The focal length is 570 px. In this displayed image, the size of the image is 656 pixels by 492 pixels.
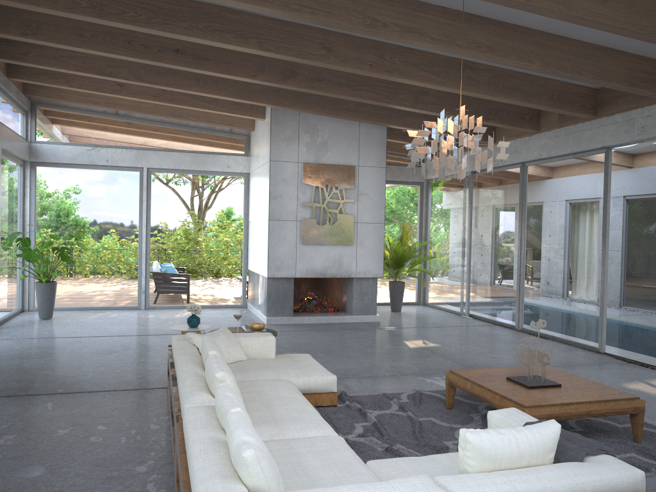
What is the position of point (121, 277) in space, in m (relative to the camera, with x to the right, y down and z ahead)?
(-3.89, 0.58, 10.68)

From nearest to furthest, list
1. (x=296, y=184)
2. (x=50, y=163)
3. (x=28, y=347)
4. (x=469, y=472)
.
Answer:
(x=469, y=472) < (x=28, y=347) < (x=296, y=184) < (x=50, y=163)

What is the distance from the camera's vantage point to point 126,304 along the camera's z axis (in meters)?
10.7

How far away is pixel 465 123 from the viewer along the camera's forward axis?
410 cm

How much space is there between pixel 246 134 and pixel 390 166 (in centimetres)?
311

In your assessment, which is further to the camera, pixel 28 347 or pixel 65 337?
pixel 65 337

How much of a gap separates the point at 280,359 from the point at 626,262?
10056 millimetres

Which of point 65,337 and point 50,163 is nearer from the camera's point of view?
point 65,337

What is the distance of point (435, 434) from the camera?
4.30 m

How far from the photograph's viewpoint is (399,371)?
20.7 feet

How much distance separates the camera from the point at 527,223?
916 cm

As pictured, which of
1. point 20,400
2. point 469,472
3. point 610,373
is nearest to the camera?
point 469,472

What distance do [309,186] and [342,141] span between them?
0.97m

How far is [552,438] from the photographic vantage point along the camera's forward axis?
2.53 m

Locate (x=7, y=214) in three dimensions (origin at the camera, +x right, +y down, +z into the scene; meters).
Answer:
(-5.17, -0.51, 9.17)

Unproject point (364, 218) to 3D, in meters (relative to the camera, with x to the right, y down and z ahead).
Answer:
(0.62, -0.47, 9.77)

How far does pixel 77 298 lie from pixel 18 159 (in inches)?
105

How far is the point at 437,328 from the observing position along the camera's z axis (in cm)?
933

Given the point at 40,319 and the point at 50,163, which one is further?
the point at 50,163

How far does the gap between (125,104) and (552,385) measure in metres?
8.57

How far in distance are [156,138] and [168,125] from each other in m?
0.33

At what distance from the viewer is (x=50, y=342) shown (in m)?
7.46

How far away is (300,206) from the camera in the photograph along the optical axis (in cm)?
944
